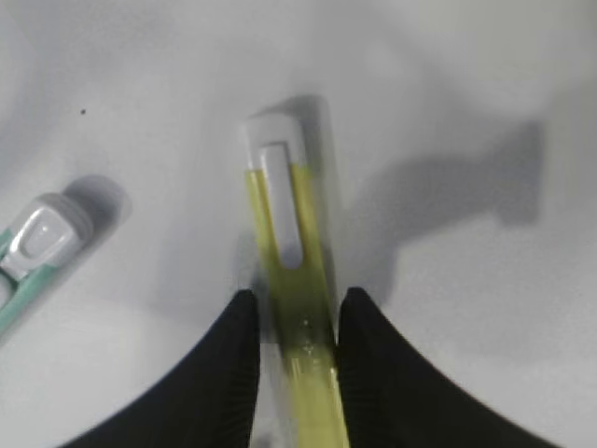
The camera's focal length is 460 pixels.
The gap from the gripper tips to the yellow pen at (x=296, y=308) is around 0.5 cm.
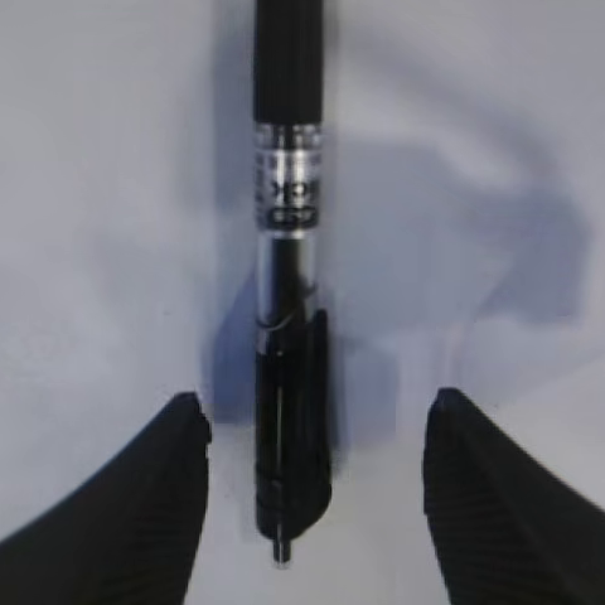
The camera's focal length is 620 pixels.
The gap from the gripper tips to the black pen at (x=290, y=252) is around 3.2 cm.
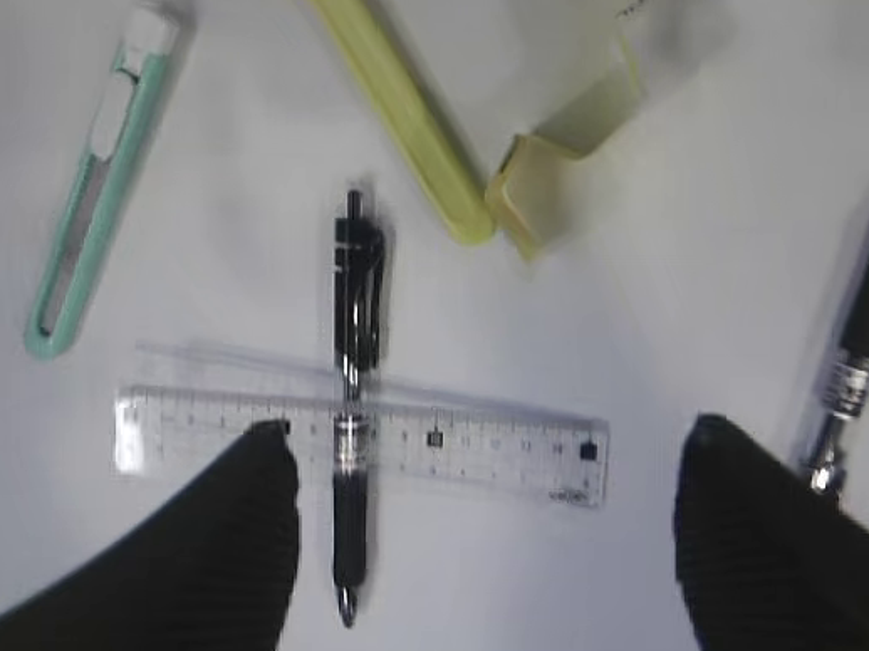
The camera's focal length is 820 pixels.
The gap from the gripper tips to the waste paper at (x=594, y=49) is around 16.2 cm.
